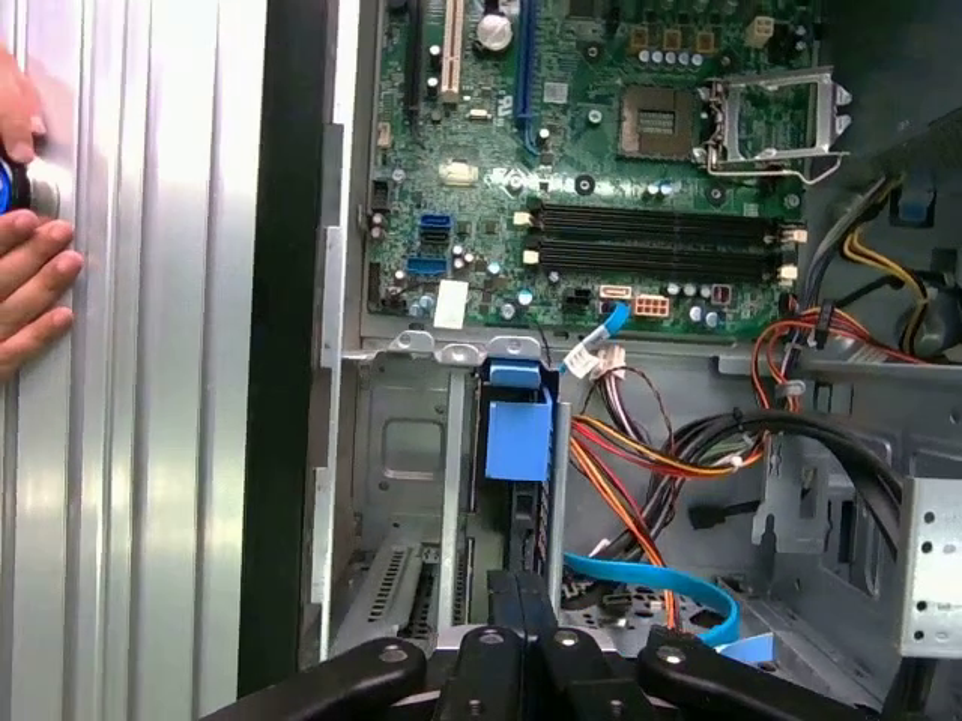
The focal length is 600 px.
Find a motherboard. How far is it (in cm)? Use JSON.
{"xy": [582, 156], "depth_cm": 33.5}
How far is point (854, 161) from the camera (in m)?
0.307
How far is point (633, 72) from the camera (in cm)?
33.3
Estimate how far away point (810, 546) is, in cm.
30.1
